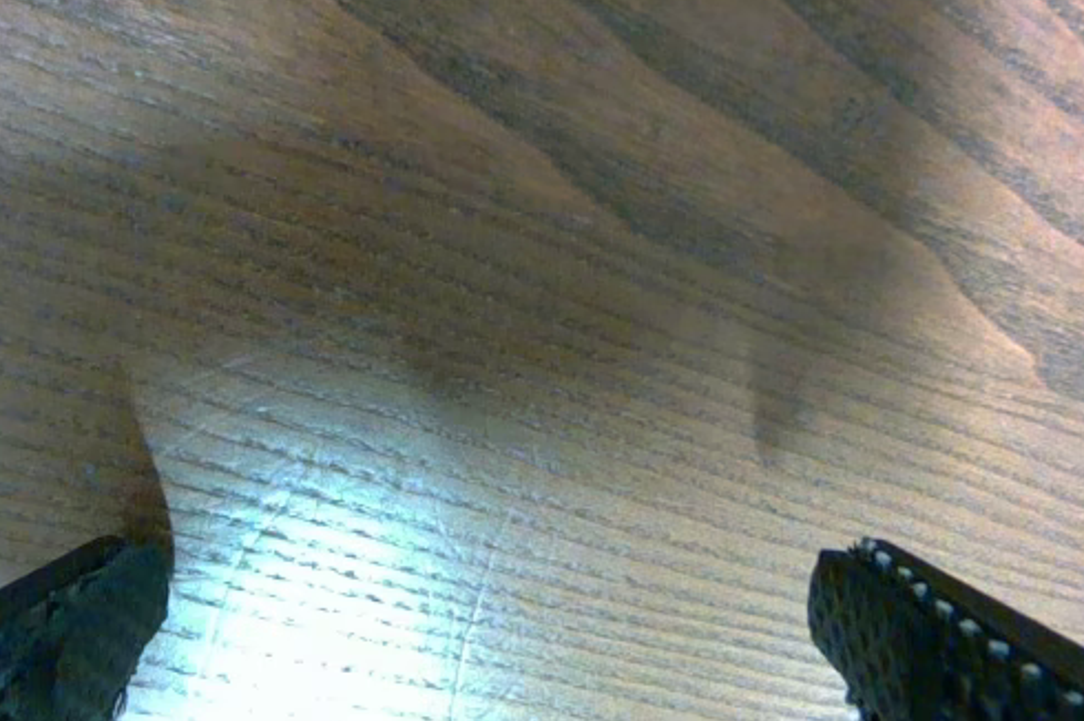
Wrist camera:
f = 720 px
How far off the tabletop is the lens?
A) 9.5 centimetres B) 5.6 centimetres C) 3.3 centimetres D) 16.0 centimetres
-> A
